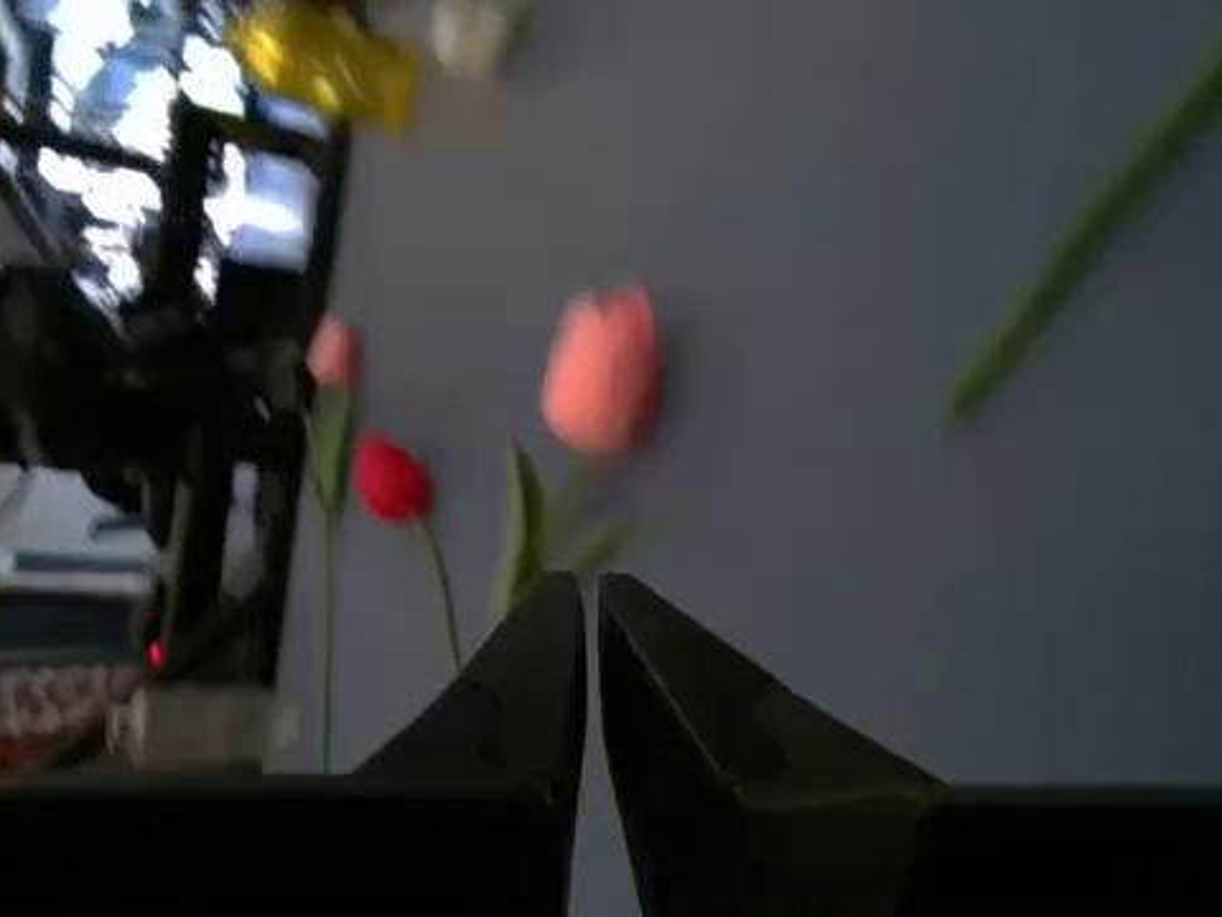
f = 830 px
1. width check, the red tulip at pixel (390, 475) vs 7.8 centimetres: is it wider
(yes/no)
no
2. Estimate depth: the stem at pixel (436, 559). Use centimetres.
41.5 centimetres
